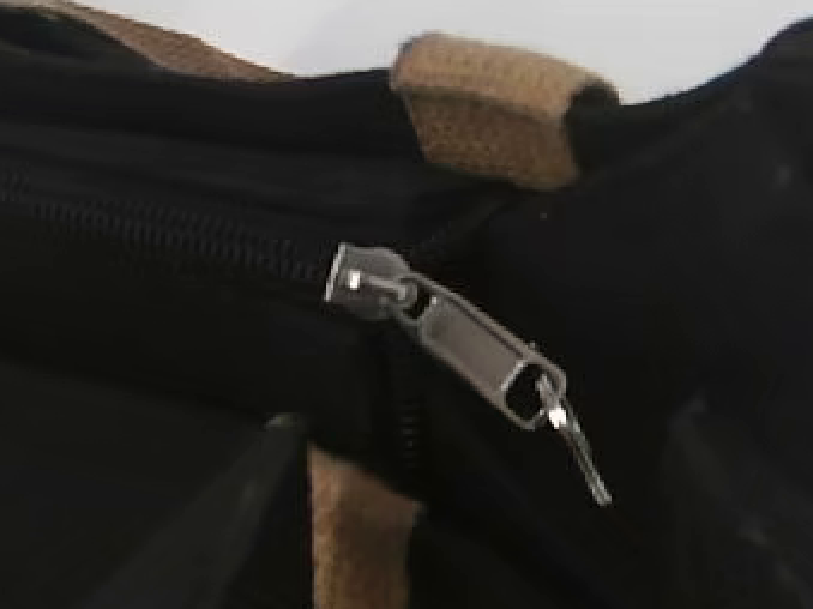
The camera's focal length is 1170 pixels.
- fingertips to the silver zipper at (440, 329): 2.4cm
